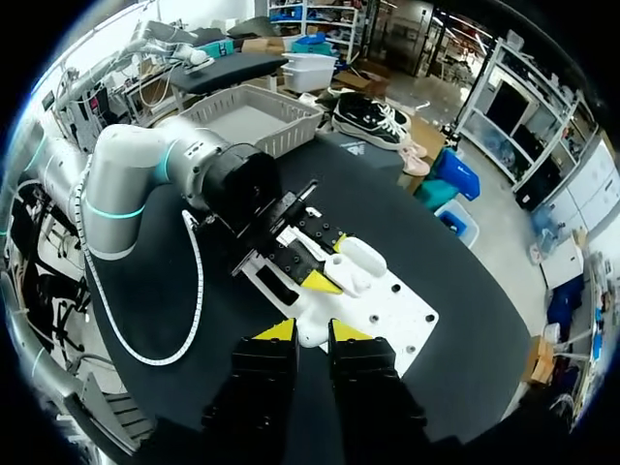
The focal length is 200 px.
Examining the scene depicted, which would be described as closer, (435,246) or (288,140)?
(435,246)

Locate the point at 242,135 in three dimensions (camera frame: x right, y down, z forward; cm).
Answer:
(-19.0, -28.8, 46.5)

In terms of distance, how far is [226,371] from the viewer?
23.4 centimetres

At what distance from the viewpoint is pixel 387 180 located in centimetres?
41.6

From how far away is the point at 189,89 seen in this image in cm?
71.2

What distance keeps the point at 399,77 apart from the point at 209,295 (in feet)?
15.992

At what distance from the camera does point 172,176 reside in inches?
8.29

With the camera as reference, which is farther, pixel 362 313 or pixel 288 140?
pixel 288 140

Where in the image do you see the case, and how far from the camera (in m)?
[357,260], 0.181 m

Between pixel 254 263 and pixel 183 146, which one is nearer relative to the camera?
pixel 183 146

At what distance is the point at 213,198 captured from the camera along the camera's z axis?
150 mm

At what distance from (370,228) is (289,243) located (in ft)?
0.657

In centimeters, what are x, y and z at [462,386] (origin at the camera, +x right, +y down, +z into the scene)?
(27.1, 26.1, 22.8)

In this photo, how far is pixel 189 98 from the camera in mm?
1761

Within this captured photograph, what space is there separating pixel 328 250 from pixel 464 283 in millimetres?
315

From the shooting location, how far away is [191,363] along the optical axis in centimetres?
23.0

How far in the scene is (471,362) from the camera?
24.8 cm
